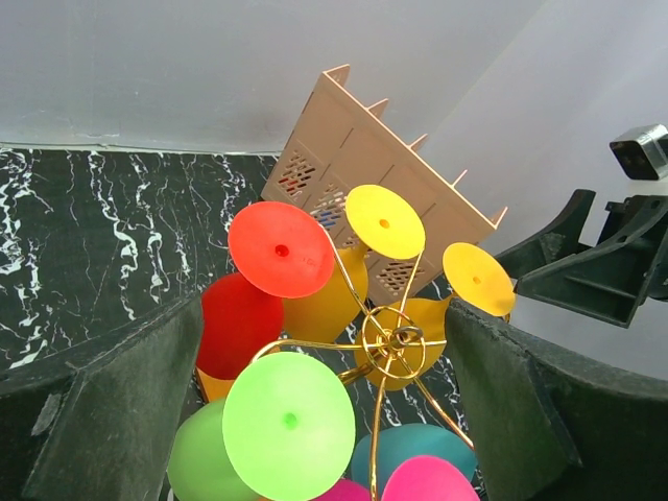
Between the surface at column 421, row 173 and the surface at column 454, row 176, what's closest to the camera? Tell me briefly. Closer: the surface at column 421, row 173
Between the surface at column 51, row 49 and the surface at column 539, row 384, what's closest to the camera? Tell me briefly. Closer: the surface at column 539, row 384
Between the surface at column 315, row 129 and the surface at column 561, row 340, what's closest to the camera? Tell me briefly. Closer: the surface at column 315, row 129
